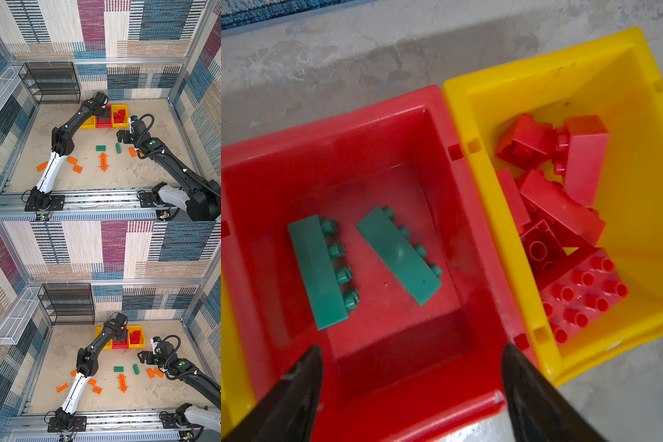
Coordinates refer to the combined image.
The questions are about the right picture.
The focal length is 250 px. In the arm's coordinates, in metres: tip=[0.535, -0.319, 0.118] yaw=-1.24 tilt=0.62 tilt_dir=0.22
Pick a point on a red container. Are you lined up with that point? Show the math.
Red container: pixel (320, 134)
Where the gripper would land, going straight down: (399, 306)
Error right in the image ~ -0.040 m
Error up in the image ~ 0.089 m
Image right, in the arm's axes = (cos(yaw), sin(yaw)) = (cos(-1.24), sin(-1.24)) = (0.325, -0.946)
Image up, in the arm's axes = (-sin(yaw), cos(yaw)) = (0.946, 0.325)
Move = error right * image right + error up * image up = -0.040 * (0.325, -0.946) + 0.089 * (0.946, 0.325) = (0.071, 0.067) m
Target = tip + move = (0.535, -0.319) + (0.071, 0.067) = (0.606, -0.252) m
Distance to move = sqrt(0.071**2 + 0.067**2) = 0.098 m
Lined up (within 0.02 m)? 0.098 >= 0.02, so no
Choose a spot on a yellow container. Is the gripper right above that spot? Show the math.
Yellow container: pixel (645, 192)
Where the gripper would land, going straight down: (399, 306)
Error right in the image ~ 0.150 m
Error up in the image ~ 0.069 m
Image right, in the arm's axes = (cos(yaw), sin(yaw)) = (cos(-1.24), sin(-1.24)) = (0.325, -0.946)
Image up, in the arm's axes = (-sin(yaw), cos(yaw)) = (0.946, 0.325)
Move = error right * image right + error up * image up = 0.150 * (0.325, -0.946) + 0.069 * (0.946, 0.325) = (0.114, -0.119) m
Target = tip + move = (0.535, -0.319) + (0.114, -0.119) = (0.649, -0.438) m
Distance to move = sqrt(0.114**2 + (-0.119)**2) = 0.165 m
Lined up (within 0.02 m)? 0.165 >= 0.02, so no
